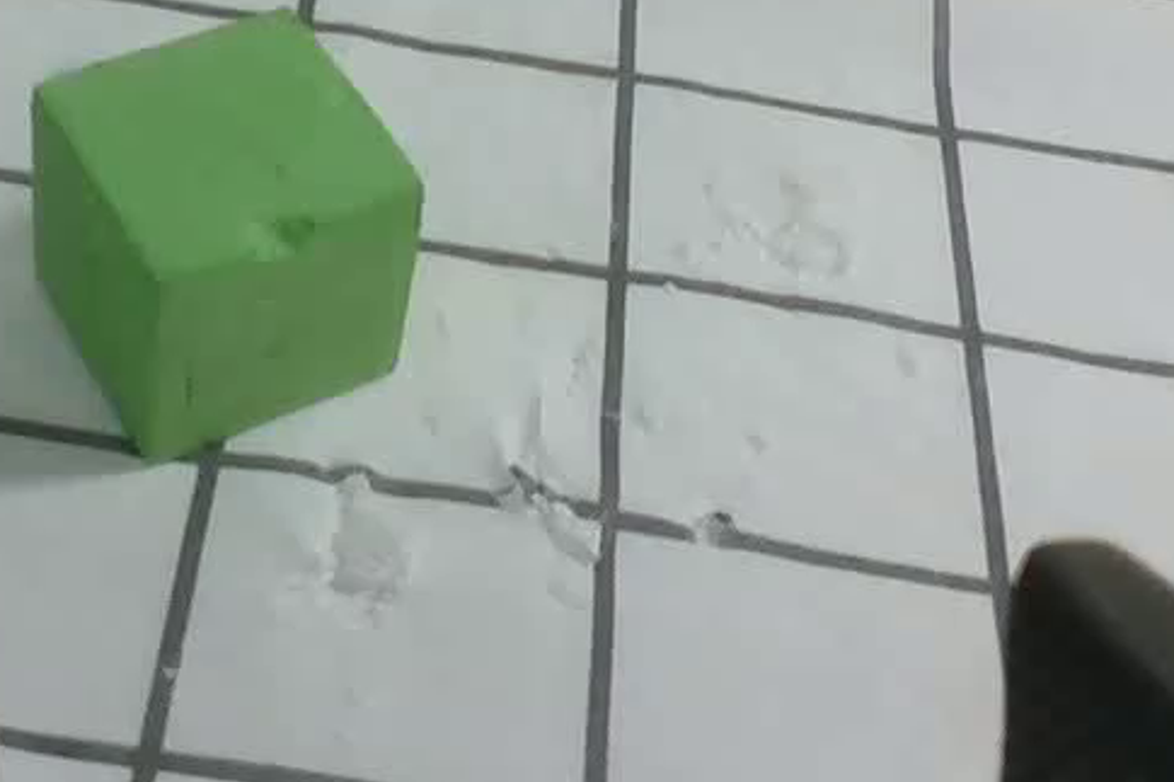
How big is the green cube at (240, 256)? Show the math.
Actual span ≈ 4.6 cm
Edges: (158, 47), (299, 406)
Apparent span = √((299 - 158)² + (406 - 47)²) = 386 px
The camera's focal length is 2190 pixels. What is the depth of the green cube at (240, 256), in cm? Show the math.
Distance = focal length · actual span / apparent span = 2190 · 4.6 / 386 = 26.1 cm
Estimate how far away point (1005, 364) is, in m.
0.290
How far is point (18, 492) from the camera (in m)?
0.256
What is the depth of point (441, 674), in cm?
24.6
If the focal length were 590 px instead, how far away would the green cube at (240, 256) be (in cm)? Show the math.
Distance = focal length · actual span / apparent span = 590 · 4.6 / 386 = 7.0 cm
